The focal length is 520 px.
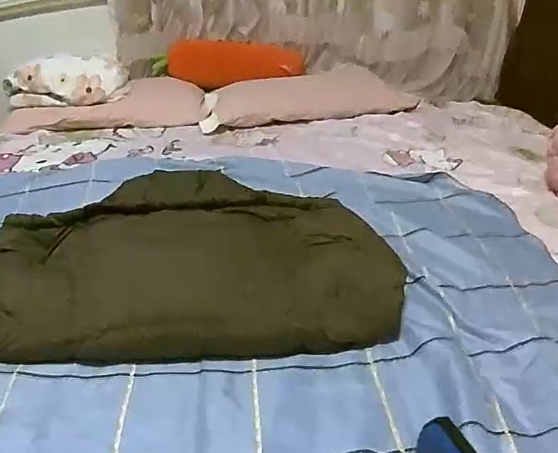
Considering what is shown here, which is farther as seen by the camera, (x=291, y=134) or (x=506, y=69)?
(x=506, y=69)

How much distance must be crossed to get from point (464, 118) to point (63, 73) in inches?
53.44

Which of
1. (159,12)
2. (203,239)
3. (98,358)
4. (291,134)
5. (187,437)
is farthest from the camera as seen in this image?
(159,12)

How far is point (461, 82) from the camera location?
2.028m

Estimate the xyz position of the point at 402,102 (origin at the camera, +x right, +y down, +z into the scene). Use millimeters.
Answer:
(437, -435, 1753)

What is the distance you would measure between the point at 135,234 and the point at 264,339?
0.247 m

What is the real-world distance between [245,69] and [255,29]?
208mm

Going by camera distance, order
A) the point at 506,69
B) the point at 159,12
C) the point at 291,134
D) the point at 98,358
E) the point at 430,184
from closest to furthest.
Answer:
the point at 98,358 → the point at 430,184 → the point at 291,134 → the point at 159,12 → the point at 506,69

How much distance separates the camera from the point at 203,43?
6.008 ft

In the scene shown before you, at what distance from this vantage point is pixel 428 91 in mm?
2019

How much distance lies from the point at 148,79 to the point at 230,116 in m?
0.433

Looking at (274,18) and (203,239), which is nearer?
(203,239)

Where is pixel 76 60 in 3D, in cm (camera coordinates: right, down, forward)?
(-65.0, -56.4, 157.3)

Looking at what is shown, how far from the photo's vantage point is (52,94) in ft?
5.028

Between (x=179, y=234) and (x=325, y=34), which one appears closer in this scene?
(x=179, y=234)

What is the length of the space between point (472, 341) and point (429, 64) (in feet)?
5.153

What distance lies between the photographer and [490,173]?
1262mm

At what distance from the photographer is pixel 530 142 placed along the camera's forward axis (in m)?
1.536

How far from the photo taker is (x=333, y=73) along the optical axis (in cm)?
187.4

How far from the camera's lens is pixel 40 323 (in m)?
0.616

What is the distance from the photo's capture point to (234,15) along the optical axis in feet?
6.056

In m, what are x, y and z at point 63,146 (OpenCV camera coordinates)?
(-0.625, -0.245, 1.432)

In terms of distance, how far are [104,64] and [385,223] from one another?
3.610 feet
